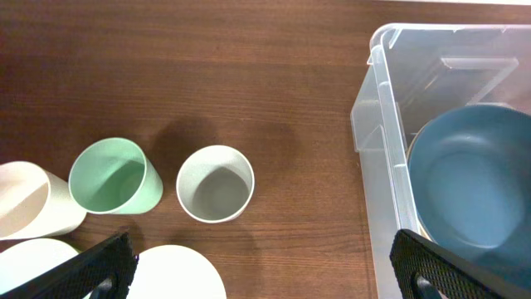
Operator: how much further forward from the gripper tips to the container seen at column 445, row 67
[A] 25.0 centimetres
[B] 15.7 centimetres
Robot: [A] 25.0 centimetres
Operator: Gripper-frame vertical error to the container?
[A] down: 2.2 centimetres
[B] up: 2.2 centimetres
Robot: [B] up: 2.2 centimetres
Operator: What is the separation between the fingertips and the white cup seen at column 214, row 183?
[A] 88.0 centimetres
[B] 48.0 centimetres
[C] 26.2 centimetres
[D] 14.3 centimetres
Robot: [C] 26.2 centimetres
Operator: The green cup seen at column 114, row 183, left of the hand or right of it?
[A] left
[B] right
Robot: [A] left
Operator: How far do I need to slide sideways to line up with the container?
[A] left: 20.7 centimetres
[B] right: 20.7 centimetres
Robot: [B] right: 20.7 centimetres
Operator: How far must you still advance to be level with the green cup seen at column 114, row 183?
[A] 6.5 centimetres
[B] 14.0 centimetres
[C] 9.5 centimetres
[D] 20.6 centimetres
Robot: [D] 20.6 centimetres
